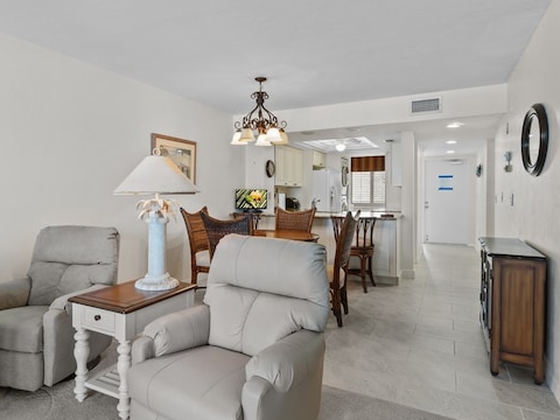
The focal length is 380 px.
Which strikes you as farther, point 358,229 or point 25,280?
point 358,229

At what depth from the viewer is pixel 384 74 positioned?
153 inches

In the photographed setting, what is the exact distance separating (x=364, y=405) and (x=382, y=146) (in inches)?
247

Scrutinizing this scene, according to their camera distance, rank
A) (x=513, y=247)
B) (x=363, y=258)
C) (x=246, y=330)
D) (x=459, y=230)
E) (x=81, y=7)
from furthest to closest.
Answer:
(x=459, y=230) > (x=363, y=258) > (x=513, y=247) > (x=81, y=7) > (x=246, y=330)

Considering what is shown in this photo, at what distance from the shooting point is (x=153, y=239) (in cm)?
237

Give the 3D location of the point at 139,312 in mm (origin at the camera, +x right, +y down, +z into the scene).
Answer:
(-774, 559, 2023)

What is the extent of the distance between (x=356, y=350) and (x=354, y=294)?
171cm

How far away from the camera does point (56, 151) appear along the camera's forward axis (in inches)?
123

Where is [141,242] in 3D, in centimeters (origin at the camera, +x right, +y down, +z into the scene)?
(-152, 35, 404)

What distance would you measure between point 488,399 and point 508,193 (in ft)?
8.09

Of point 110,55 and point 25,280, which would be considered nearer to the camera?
point 25,280

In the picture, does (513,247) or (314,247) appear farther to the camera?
(513,247)

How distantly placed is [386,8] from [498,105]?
2474 mm

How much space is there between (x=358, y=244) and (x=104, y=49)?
3.80 metres

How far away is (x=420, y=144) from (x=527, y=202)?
4.12 meters

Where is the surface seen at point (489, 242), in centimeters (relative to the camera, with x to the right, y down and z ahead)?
(170, 26, 326)

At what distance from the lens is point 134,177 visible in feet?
7.25

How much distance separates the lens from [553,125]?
2.52 m

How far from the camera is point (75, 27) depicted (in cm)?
263

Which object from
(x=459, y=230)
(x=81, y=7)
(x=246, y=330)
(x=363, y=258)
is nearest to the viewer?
(x=246, y=330)

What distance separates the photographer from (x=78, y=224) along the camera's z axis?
3.35m

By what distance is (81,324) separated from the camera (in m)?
2.09

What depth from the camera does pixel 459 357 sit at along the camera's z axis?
2985 mm
